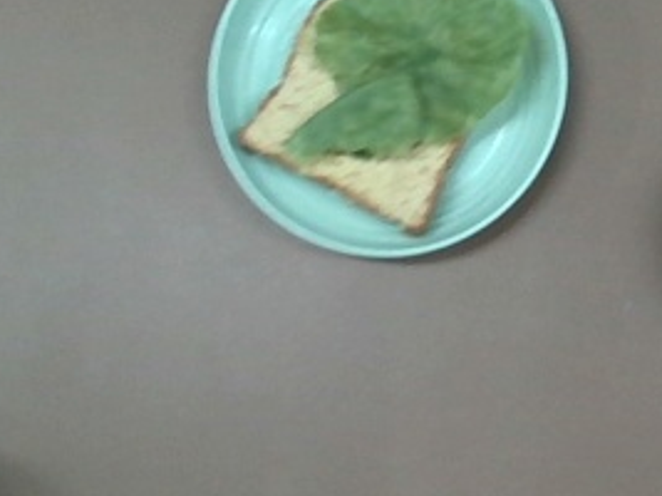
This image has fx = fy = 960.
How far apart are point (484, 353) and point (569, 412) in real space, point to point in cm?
5.9
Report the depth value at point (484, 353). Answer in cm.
53.9
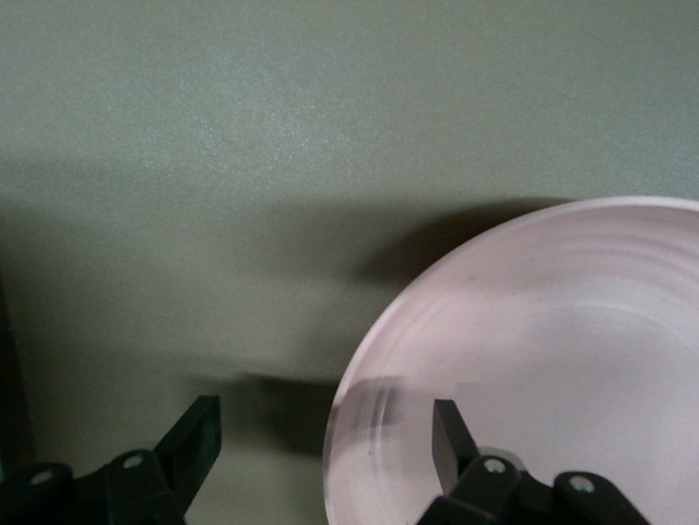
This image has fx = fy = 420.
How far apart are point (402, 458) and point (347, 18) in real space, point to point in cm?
16.8
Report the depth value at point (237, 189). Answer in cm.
15.7
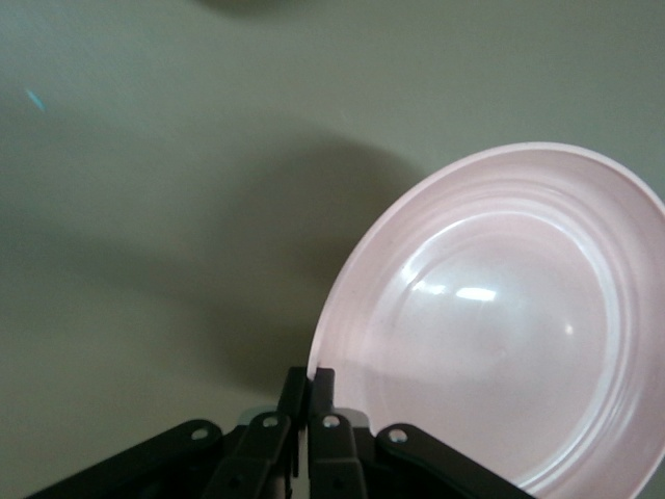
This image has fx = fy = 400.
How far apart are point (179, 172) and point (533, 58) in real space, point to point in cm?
26.8
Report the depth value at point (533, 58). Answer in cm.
29.5
